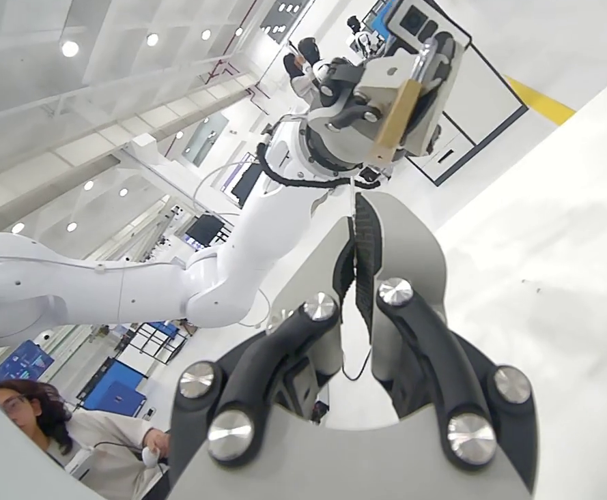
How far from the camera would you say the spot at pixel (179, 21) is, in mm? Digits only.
4540
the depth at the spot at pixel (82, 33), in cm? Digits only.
343.9
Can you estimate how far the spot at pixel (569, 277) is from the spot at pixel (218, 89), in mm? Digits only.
6599
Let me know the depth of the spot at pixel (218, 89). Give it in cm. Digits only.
588.1
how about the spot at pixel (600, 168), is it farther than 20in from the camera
Nope.
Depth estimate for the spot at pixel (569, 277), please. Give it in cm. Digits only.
28.6
